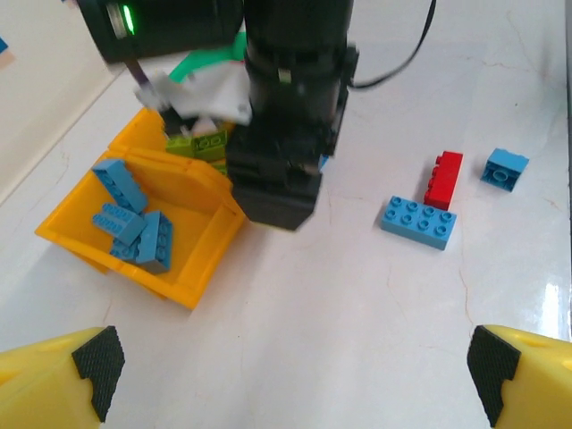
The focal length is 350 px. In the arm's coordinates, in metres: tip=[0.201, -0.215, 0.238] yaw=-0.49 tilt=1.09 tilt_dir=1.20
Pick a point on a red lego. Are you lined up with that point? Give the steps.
Red lego: pixel (444, 179)
Going straight down, the gripper lands at: (356, 425)
Offset right in the picture: about 0.111 m
Offset up in the picture: about 0.201 m
Picture right, in the arm's axes = (cos(yaw), sin(yaw)) = (cos(-0.49), sin(-0.49)) = (0.882, -0.471)
Picture up, in the arm's axes = (-sin(yaw), cos(yaw)) = (0.471, 0.882)
Move = offset right * picture right + offset up * picture up = 0.111 * (0.882, -0.471) + 0.201 * (0.471, 0.882) = (0.193, 0.125) m
Goal = tip + move = (0.201, -0.215) + (0.193, 0.125) = (0.394, -0.090) m
Distance to move = sqrt(0.193^2 + 0.125^2) = 0.230 m
Lined up (within 0.02 m)? 0.230 >= 0.02, so no
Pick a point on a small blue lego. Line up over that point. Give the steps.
Small blue lego: pixel (505, 171)
Going straight down, the gripper lands at: (356, 425)
Offset right in the picture: about 0.170 m
Offset up in the picture: about 0.206 m
Picture right, in the arm's axes = (cos(yaw), sin(yaw)) = (cos(-0.49), sin(-0.49)) = (0.882, -0.471)
Picture up, in the arm's axes = (-sin(yaw), cos(yaw)) = (0.471, 0.882)
Move = offset right * picture right + offset up * picture up = 0.170 * (0.882, -0.471) + 0.206 * (0.471, 0.882) = (0.247, 0.102) m
Goal = tip + move = (0.201, -0.215) + (0.247, 0.102) = (0.448, -0.113) m
Distance to move = sqrt(0.247^2 + 0.102^2) = 0.267 m
Lined up to begin with (within 0.02 m)? 0.267 >= 0.02, so no
